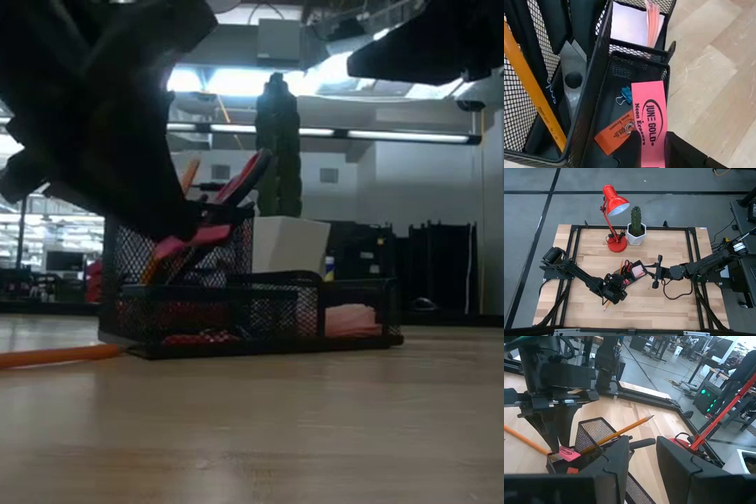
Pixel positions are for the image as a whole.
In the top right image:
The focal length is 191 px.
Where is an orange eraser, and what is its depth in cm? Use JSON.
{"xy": [615, 136], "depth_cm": 16.9}
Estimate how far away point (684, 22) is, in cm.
25.3
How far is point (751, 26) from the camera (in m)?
0.270
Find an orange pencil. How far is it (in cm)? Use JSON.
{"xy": [521, 70], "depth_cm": 9.9}
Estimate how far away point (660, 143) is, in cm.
10.9
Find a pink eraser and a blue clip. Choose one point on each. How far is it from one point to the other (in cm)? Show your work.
Pink eraser: at (649, 120), depth ~ 11.2 cm
Blue clip: at (626, 96), depth ~ 19.0 cm
Offset in the image plane ~ 2.3 cm
Depth offset = 19.0 - 11.2 = 7.8 cm
Total distance = sqrt(offset in the image plane**2 + depth offset**2) = sqrt(2.3**2 + 7.8**2) = 8.1 cm
